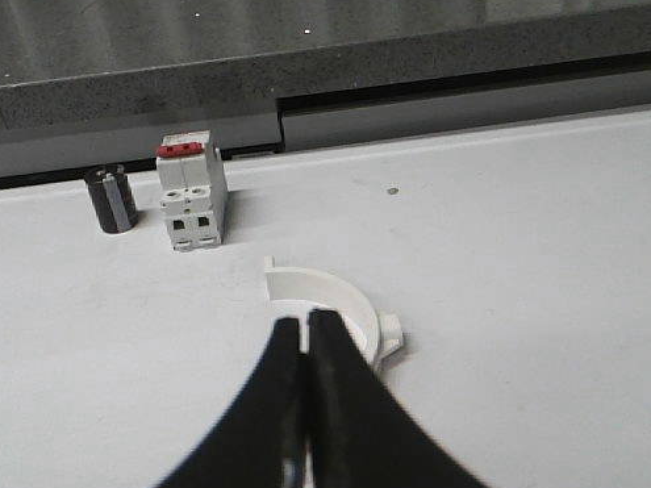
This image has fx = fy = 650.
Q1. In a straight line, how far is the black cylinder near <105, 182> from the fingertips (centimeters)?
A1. roughly 38.8 centimeters

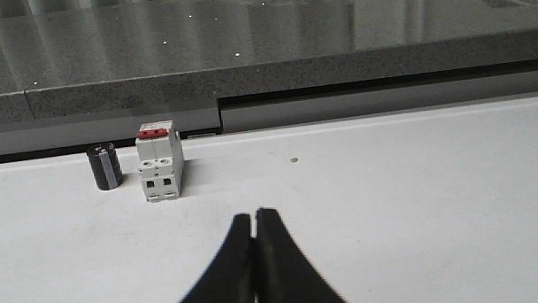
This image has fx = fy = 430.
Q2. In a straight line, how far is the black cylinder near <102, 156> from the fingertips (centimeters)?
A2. roughly 39.3 centimeters

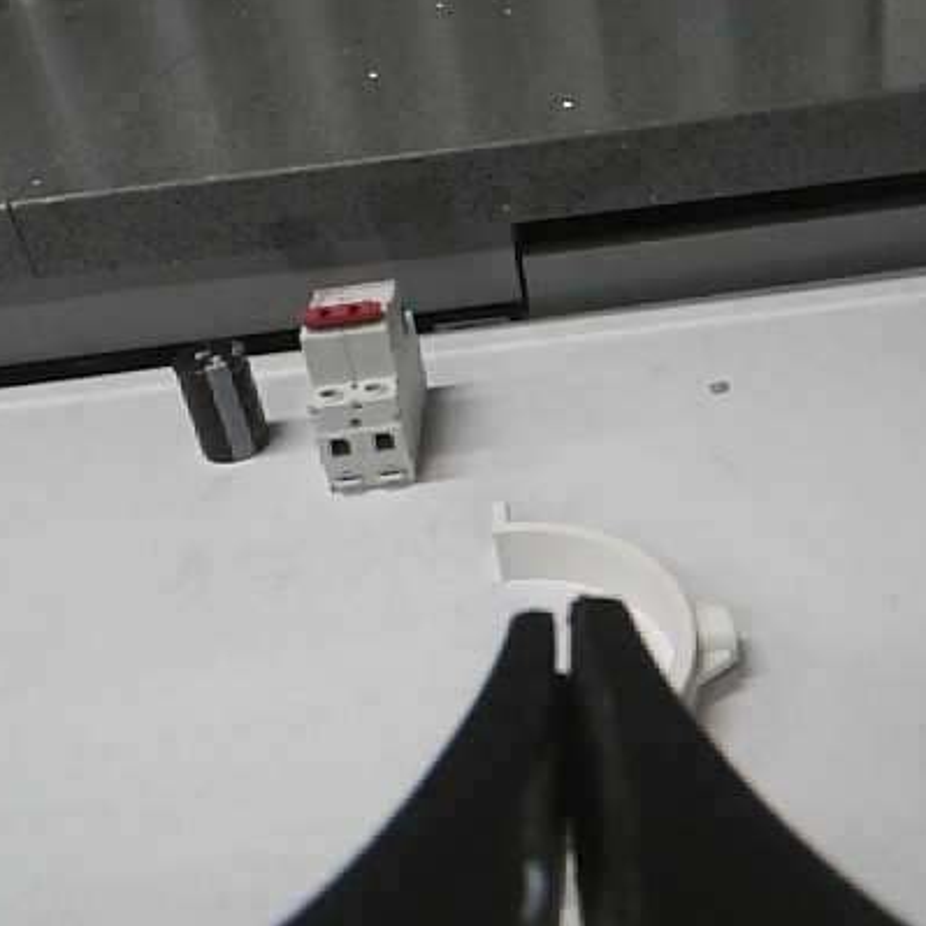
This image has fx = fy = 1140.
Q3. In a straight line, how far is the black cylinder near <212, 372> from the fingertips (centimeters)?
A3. roughly 38.6 centimeters

